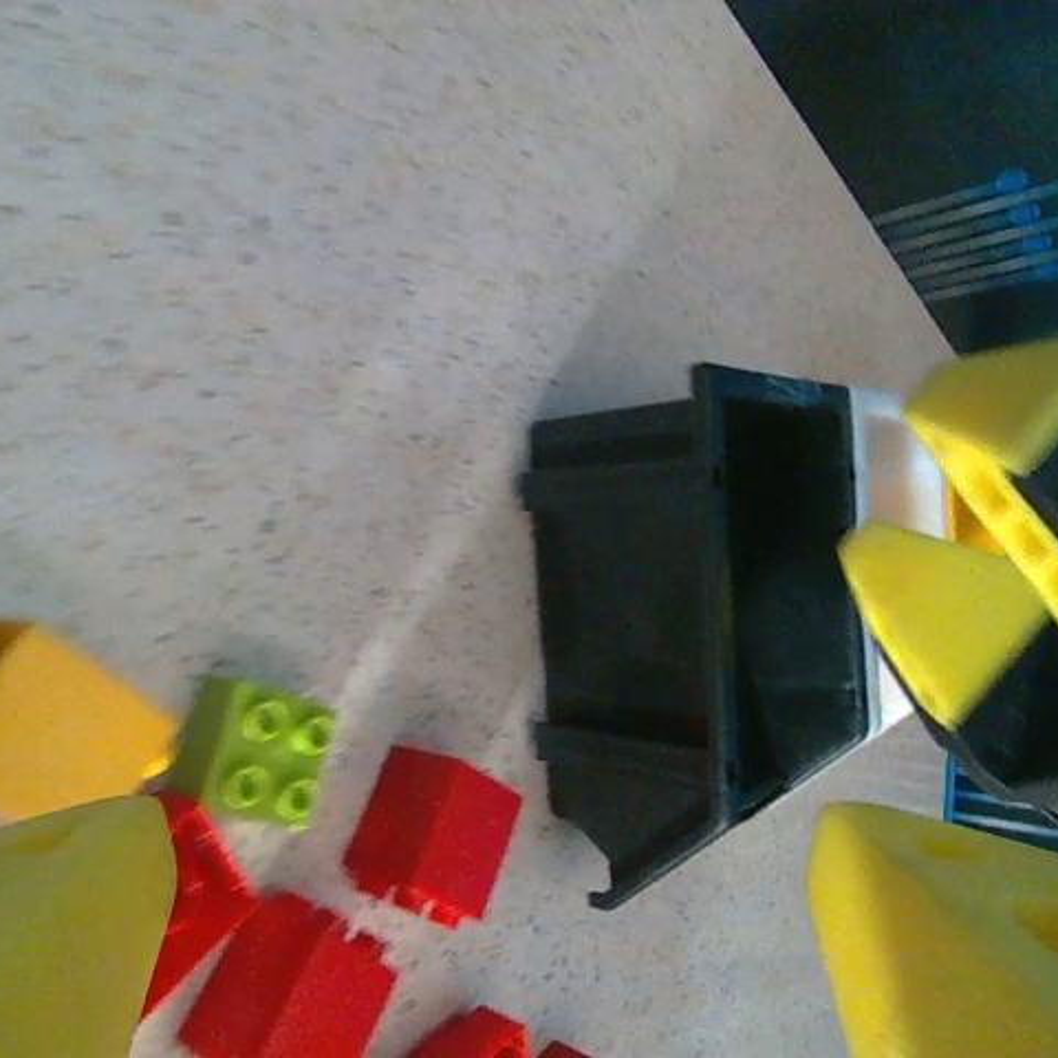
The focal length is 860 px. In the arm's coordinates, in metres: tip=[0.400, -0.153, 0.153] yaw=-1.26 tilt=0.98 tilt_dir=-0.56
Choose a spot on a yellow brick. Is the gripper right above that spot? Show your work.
Yellow brick: pixel (23, 726)
Where the gripper would land: (71, 737)
Offset right in the picture: about -0.010 m
Offset up in the picture: about 0.003 m
Picture right, in the arm's axes = (cos(yaw), sin(yaw)) = (cos(-1.26), sin(-1.26)) = (0.306, -0.952)
Picture up, in the arm's axes = (-sin(yaw), cos(yaw)) = (0.952, 0.306)
Move = offset right * picture right + offset up * picture up = -0.010 * (0.306, -0.952) + 0.003 * (0.952, 0.306) = (0.000, 0.010) m
Target = tip + move = (0.400, -0.153) + (0.000, 0.010) = (0.400, -0.143) m
Distance to move = sqrt(0.000^2 + 0.010^2) = 0.010 m
Lined up (within 0.02 m)? 0.010 < 0.02, so yes
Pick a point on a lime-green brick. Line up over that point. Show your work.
Lime-green brick: pixel (252, 750)
Where the gripper would land: (71, 737)
Offset right in the picture: about 0.048 m
Offset up in the picture: about -0.010 m
Picture right, in the arm's axes = (cos(yaw), sin(yaw)) = (cos(-1.26), sin(-1.26)) = (0.306, -0.952)
Picture up, in the arm's axes = (-sin(yaw), cos(yaw)) = (0.952, 0.306)
Move = offset right * picture right + offset up * picture up = 0.048 * (0.306, -0.952) + (-0.010) * (0.952, 0.306) = (0.005, -0.049) m
Target = tip + move = (0.400, -0.153) + (0.005, -0.049) = (0.405, -0.202) m
Distance to move = sqrt(0.005^2 + (-0.049)^2) = 0.049 m
Lined up to begin with (within 0.02 m)? 0.049 >= 0.02, so no
